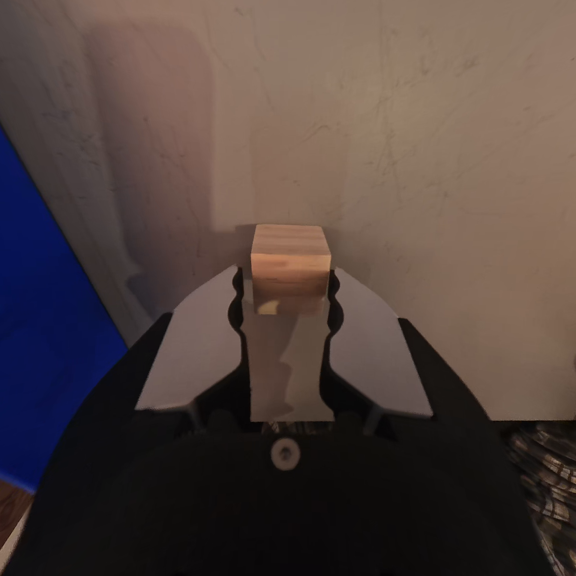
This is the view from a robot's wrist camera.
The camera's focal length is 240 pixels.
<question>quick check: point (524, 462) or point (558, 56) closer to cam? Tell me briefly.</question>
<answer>Should be point (558, 56).</answer>
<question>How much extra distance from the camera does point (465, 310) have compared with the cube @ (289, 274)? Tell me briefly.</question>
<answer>7.1 cm.</answer>
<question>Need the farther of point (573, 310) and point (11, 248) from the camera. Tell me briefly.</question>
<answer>Point (573, 310) sits farther back.</answer>
